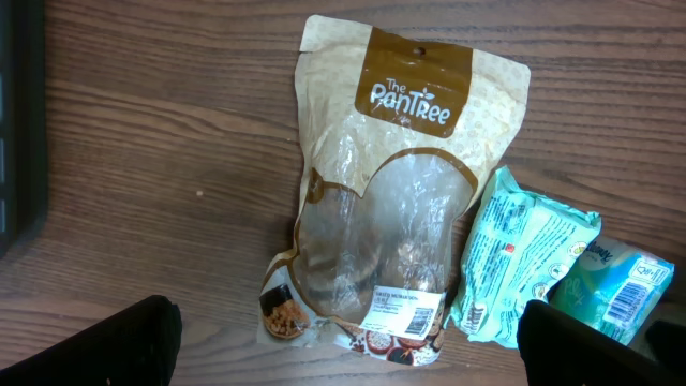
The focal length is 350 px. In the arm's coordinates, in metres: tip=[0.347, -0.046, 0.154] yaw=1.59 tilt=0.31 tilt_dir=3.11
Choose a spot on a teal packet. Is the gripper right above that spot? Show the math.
Teal packet: at (532, 234)
Spot straight below the gripper: (339, 220)
Offset right in the picture ≈ 0.126 m
Offset up in the picture ≈ -0.010 m
Picture right, in the arm's axes = (cos(yaw), sin(yaw)) = (cos(1.59), sin(1.59)) = (-0.019, 1.000)
Picture up, in the arm's axes = (-sin(yaw), cos(yaw)) = (-1.000, -0.019)
Move = offset right × picture right + offset up × picture up = 0.126 × (-0.019, 1.000) + (-0.010) × (-1.000, -0.019) = (0.008, 0.126) m
New position = tip + move = (0.347, -0.046) + (0.008, 0.126) = (0.355, 0.080) m
Distance to move = √(0.008² + 0.126²) = 0.126 m
Lined up (within 0.02 m)? 0.126 ≥ 0.02, so no
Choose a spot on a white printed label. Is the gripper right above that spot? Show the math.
White printed label: at (401, 314)
Spot straight below the gripper: (339, 220)
Offset right in the picture ≈ 0.042 m
Offset up in the picture ≈ -0.065 m
Picture right, in the arm's axes = (cos(yaw), sin(yaw)) = (cos(1.59), sin(1.59)) = (-0.019, 1.000)
Picture up, in the arm's axes = (-sin(yaw), cos(yaw)) = (-1.000, -0.019)
Move = offset right × picture right + offset up × picture up = 0.042 × (-0.019, 1.000) + (-0.065) × (-1.000, -0.019) = (0.064, 0.043) m
New position = tip + move = (0.347, -0.046) + (0.064, 0.043) = (0.411, -0.003) m
Distance to move = √(0.064² + 0.043²) = 0.077 m
Lined up (within 0.02 m)? 0.077 ≥ 0.02, so no
